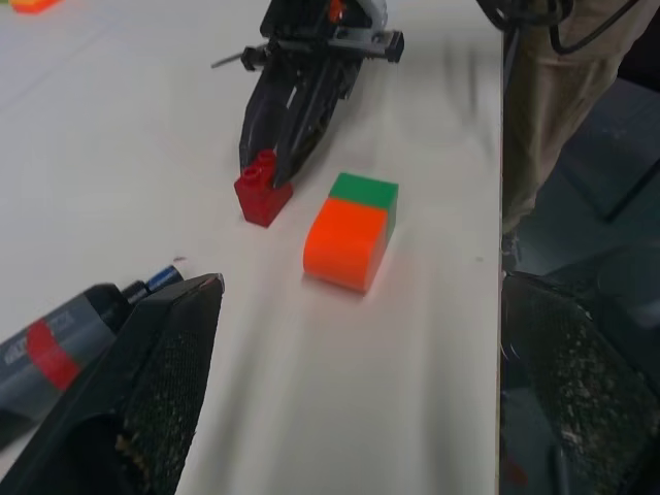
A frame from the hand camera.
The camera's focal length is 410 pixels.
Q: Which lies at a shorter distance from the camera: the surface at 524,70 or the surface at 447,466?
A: In the comparison between the surface at 524,70 and the surface at 447,466, the closer to the camera is the surface at 447,466.
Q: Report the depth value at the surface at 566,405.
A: In this image, the depth of the surface at 566,405 is roughly 3.0 inches.
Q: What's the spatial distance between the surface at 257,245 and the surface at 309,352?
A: The vector from the surface at 257,245 to the surface at 309,352 has a length of 2.8 inches.
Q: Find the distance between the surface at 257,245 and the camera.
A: From where the picture was taken, the surface at 257,245 is about 8.8 inches away.
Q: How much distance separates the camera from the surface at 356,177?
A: Along the camera's viewing axis, the surface at 356,177 is 8.0 inches out.
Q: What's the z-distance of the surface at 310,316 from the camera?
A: The surface at 310,316 lies at roughly 7.7 inches from the camera.
